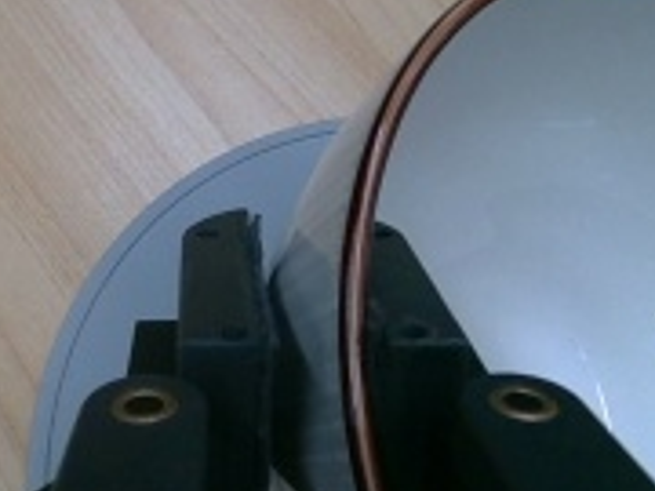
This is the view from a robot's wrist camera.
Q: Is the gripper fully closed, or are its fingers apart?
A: Open, with fingers apart
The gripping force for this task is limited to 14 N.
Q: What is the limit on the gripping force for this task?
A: 14 N
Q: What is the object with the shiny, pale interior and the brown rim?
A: A bowl
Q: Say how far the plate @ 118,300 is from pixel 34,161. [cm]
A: 4.2 cm
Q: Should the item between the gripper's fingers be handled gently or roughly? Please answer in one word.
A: Gently
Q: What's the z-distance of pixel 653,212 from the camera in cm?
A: 14.1 cm
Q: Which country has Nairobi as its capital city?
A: Nairobi is the capital city of Kenya.
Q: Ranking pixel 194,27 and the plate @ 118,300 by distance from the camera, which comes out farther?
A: pixel 194,27
